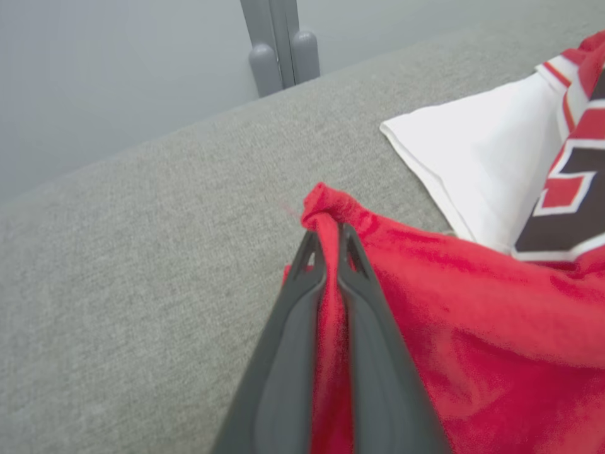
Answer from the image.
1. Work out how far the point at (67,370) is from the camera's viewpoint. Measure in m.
0.126m
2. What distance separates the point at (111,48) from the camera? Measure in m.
0.365m
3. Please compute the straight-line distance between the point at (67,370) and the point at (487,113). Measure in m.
0.239m
